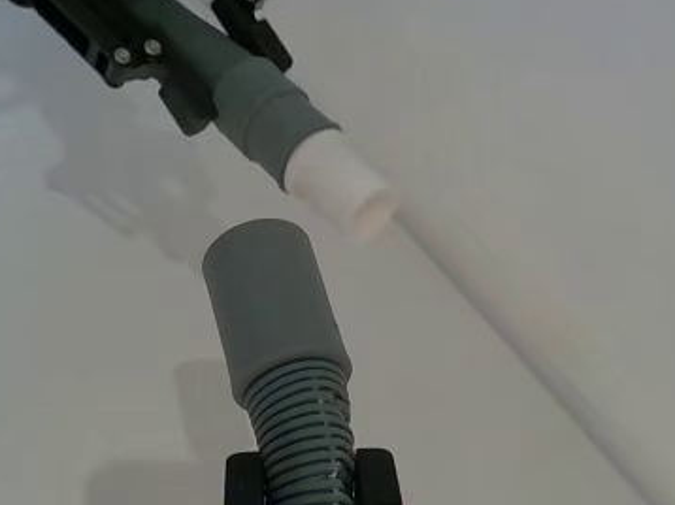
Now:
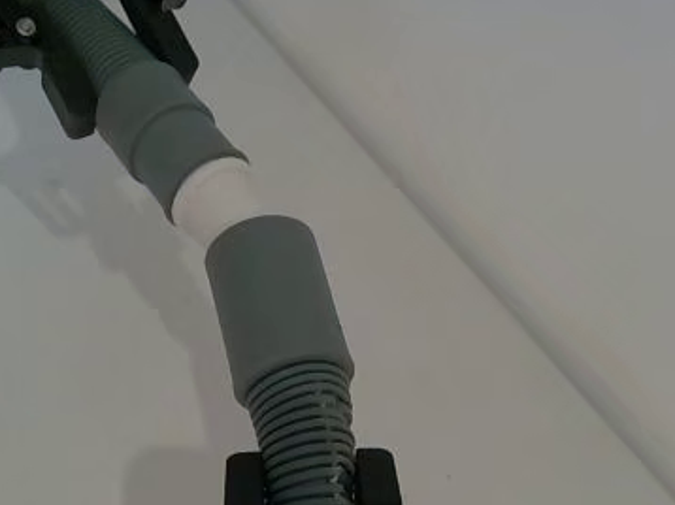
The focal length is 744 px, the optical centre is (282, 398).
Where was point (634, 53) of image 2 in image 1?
[604, 80]
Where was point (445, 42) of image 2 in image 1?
[431, 63]
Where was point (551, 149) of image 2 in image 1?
[528, 165]
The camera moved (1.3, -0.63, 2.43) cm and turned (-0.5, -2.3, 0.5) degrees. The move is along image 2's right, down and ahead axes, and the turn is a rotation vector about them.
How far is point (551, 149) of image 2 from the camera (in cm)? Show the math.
In image 1: (528, 165)
Lens distortion: small
Without the rotation = (528, 165) rotated by (0.5, 2.3, -0.5) degrees = (560, 152)
Disparity in x = 560 - 551 = 9 px, too small to triangulate
Depth by eye ~ 37.6 cm
